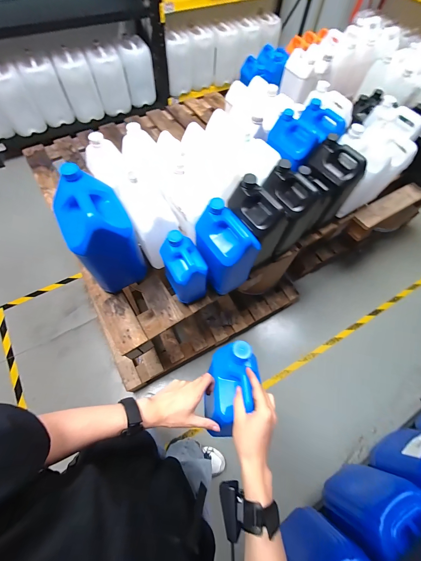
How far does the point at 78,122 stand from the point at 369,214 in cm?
225.4

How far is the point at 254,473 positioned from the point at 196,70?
2806 mm

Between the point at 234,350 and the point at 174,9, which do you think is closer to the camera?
the point at 234,350

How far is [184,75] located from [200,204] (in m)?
2.082

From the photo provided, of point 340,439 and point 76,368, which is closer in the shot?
point 340,439

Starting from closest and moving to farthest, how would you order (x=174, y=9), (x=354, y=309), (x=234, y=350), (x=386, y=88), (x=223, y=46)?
(x=234, y=350), (x=386, y=88), (x=354, y=309), (x=174, y=9), (x=223, y=46)

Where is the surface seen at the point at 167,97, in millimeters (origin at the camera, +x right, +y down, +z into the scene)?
(-393, -1667, 2223)

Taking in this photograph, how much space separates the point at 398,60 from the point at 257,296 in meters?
1.385

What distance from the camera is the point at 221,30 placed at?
2.059m

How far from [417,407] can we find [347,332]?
51.1 centimetres

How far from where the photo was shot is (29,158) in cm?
111.8

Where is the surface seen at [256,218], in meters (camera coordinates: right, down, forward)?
(0.134, -0.181, 0.717)

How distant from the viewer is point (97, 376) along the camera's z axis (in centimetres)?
151.2

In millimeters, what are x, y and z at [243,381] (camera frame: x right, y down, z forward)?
(65, 198, 481)

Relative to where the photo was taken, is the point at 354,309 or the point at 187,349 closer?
the point at 187,349

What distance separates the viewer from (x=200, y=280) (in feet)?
2.538

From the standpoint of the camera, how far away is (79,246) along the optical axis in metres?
0.607

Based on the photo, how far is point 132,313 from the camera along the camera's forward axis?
0.826m

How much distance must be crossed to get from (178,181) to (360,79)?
1.291 meters

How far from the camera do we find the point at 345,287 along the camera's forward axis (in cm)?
153.1

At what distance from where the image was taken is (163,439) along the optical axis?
123.4 cm

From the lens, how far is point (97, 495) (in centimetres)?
27.3

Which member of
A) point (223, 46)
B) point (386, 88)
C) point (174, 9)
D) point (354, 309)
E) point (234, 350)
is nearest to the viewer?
point (234, 350)
